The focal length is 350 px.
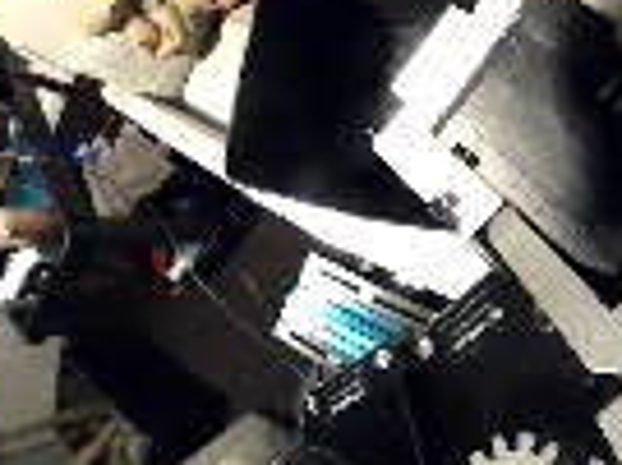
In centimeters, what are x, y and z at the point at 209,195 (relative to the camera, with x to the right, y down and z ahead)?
(-40.3, -13.3, 136.0)

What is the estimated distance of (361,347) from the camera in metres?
0.62

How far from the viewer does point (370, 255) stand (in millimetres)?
551

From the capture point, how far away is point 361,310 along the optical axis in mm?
618

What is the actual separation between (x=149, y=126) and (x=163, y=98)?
191mm

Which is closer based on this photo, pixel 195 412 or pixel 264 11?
pixel 264 11

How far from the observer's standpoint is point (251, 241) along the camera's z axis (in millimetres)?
1473

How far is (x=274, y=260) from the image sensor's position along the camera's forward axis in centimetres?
144.0

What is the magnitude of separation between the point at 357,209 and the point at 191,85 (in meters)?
1.00

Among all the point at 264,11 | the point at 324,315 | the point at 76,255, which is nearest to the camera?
the point at 264,11

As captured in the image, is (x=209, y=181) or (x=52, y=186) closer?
(x=52, y=186)

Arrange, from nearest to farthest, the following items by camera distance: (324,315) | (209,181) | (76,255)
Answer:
(324,315) < (76,255) < (209,181)

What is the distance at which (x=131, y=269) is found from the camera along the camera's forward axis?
1.36m

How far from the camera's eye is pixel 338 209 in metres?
0.29

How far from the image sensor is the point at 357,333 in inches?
24.60

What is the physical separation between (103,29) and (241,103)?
788 millimetres

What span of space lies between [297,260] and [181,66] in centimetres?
84.4

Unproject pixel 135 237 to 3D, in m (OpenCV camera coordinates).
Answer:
(-0.453, 0.034, 0.870)

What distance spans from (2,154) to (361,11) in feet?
3.81

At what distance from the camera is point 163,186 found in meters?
1.31

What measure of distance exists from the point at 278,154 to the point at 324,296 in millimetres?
351

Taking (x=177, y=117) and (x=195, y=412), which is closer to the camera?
(x=177, y=117)

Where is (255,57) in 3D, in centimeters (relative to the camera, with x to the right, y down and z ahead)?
(-5.3, -16.2, 29.4)
